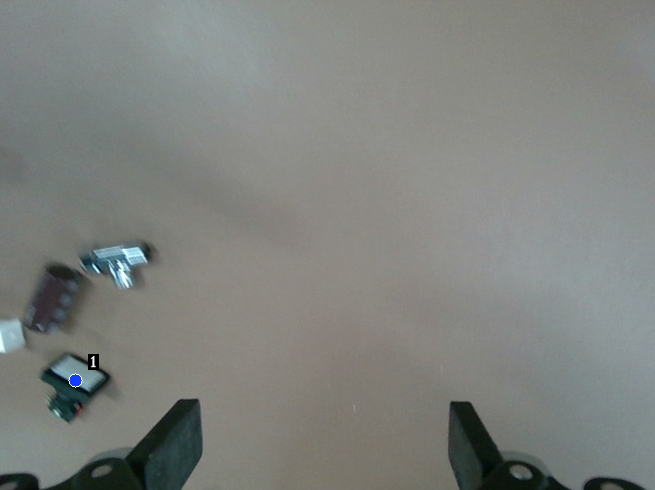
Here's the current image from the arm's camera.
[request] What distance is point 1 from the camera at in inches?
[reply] 15.7
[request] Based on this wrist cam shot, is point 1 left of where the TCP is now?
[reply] yep
